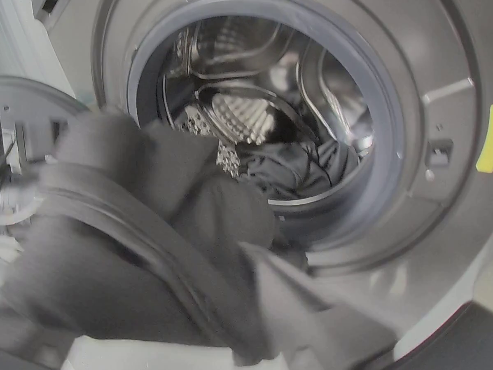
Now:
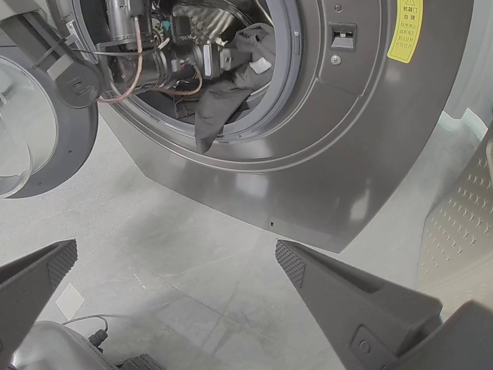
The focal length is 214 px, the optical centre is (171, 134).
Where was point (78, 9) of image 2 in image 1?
[132, 103]
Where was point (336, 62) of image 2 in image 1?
[430, 178]
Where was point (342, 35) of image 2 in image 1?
[437, 151]
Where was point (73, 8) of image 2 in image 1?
[127, 102]
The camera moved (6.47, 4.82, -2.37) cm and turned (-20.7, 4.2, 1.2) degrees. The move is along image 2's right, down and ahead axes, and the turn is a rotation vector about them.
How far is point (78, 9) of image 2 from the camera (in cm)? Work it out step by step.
Same point in image 1: (132, 103)
Lens distortion: too large to triangulate
Depth ≈ 28.0 cm
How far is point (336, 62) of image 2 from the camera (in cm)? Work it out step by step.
Same point in image 1: (430, 178)
Lens distortion: too large to triangulate
Depth ≈ 14.3 cm
